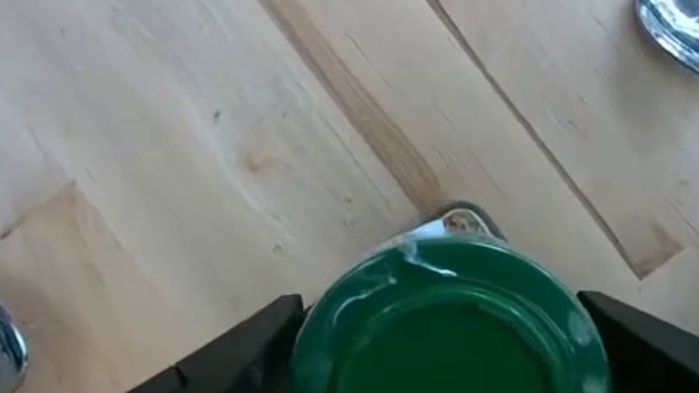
[INFO] real distance the spot at pixel [466, 380] to the spot at pixel [506, 263]: 17 millimeters
[INFO] farther item, the spot at pixel [584, 87] vs the spot at pixel [506, 263]: The spot at pixel [584, 87]
[INFO] the spot at pixel [210, 5] behind the spot at pixel [466, 380] (depth): 118 millimeters
[INFO] measured depth of the spot at pixel [540, 208]: 172 millimeters
[INFO] distance camera to the spot at pixel [265, 75]: 185 millimeters
